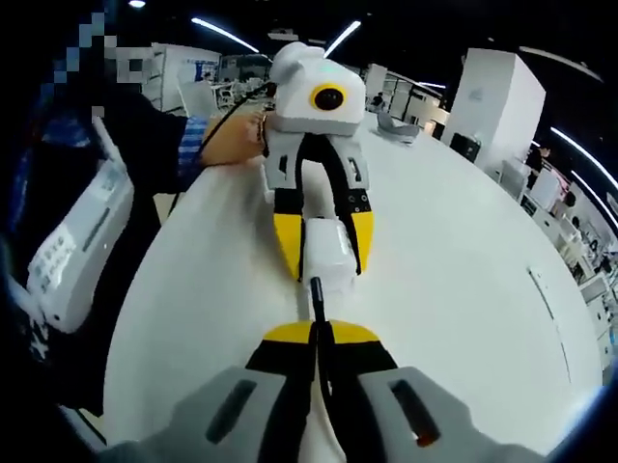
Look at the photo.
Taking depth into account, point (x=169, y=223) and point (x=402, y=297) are 24.0 centimetres apart.
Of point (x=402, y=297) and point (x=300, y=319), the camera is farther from point (x=402, y=297).
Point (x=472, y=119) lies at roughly 198.4 centimetres from the camera.
